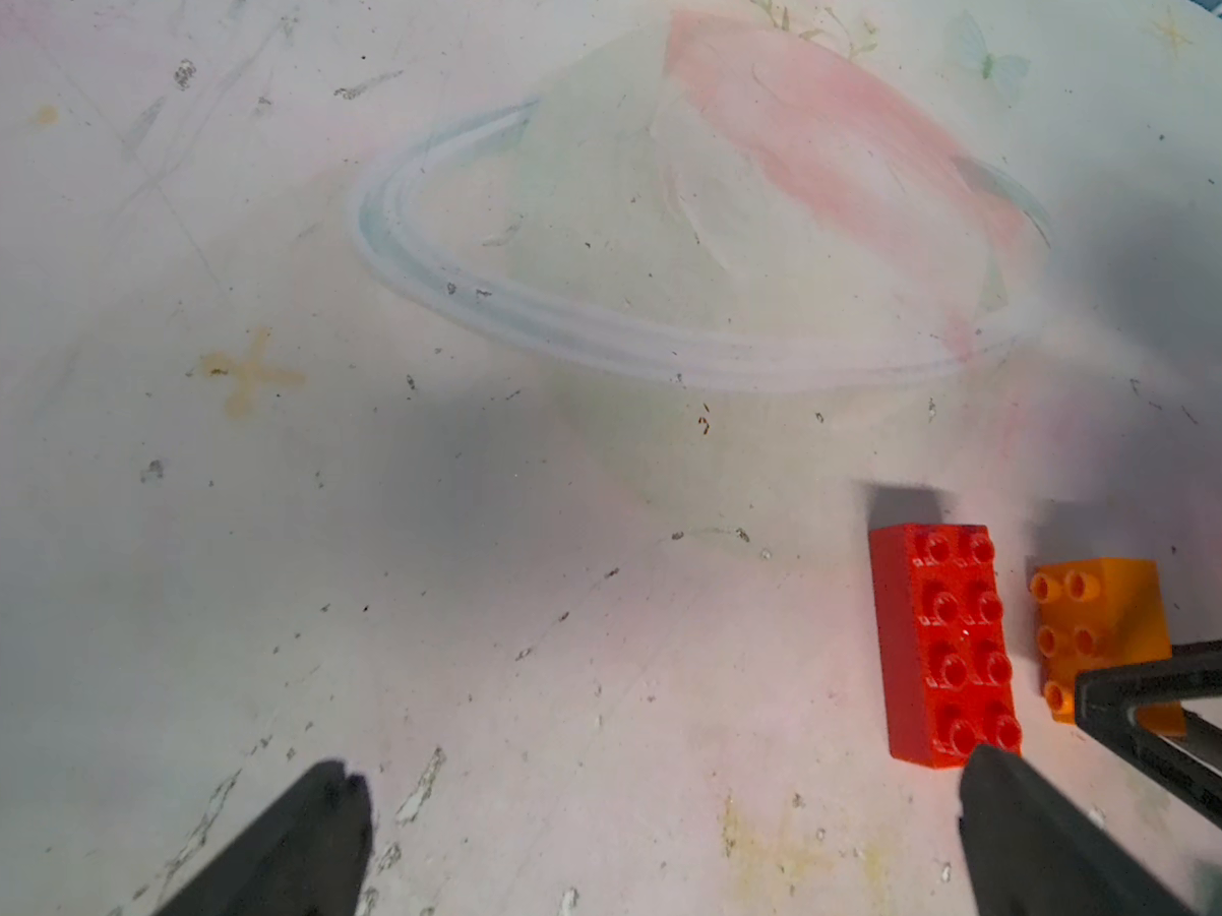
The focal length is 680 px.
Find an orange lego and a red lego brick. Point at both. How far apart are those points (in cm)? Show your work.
Orange lego: at (1101, 612), depth ~ 20.9 cm
Red lego brick: at (938, 608), depth ~ 20.2 cm
Difference in the image plane ~ 5.3 cm
Depth difference = 20.9 - 20.2 = 0.7 cm
Total distance = sqrt(difference in the image plane**2 + depth difference**2) = sqrt(5.3**2 + 0.7**2) = 5.3 cm
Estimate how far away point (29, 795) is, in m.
0.140
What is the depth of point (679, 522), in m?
0.202
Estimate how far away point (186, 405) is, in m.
0.168
